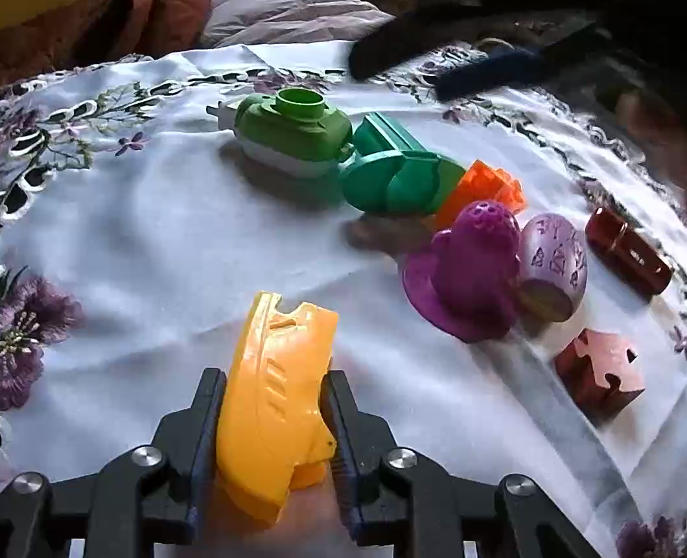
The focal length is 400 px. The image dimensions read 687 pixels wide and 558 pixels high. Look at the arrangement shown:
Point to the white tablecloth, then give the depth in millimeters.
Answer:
(144, 239), 157 millimeters

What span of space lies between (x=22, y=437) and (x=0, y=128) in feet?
0.86

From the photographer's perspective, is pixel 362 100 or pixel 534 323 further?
pixel 362 100

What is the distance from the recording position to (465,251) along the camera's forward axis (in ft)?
0.50

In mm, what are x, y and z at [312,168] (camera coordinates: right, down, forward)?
(-15, -57, 201)

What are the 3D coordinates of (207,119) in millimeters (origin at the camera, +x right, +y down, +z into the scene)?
(-88, -107, 239)

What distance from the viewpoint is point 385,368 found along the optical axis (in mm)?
140

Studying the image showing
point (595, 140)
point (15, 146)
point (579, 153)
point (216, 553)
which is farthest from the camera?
point (595, 140)

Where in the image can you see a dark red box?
(627, 258)

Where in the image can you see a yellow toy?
(275, 395)

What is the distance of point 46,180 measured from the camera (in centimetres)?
17.0

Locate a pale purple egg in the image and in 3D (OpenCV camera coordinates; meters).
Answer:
(551, 266), at (0.097, -0.006, 0.166)

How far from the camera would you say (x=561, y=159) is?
1.046ft

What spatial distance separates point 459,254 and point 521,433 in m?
0.07

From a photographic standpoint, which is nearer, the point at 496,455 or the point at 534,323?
the point at 496,455

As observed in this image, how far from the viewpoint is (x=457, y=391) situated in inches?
5.45

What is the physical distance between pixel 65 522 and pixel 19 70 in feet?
2.04

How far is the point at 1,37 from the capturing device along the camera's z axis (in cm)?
40.0

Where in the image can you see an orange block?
[481, 194]

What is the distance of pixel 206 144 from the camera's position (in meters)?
0.22

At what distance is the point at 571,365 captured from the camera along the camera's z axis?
147 mm

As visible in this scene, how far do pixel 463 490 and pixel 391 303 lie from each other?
3.73 inches

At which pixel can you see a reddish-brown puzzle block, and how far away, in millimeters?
(599,376), 137 millimeters
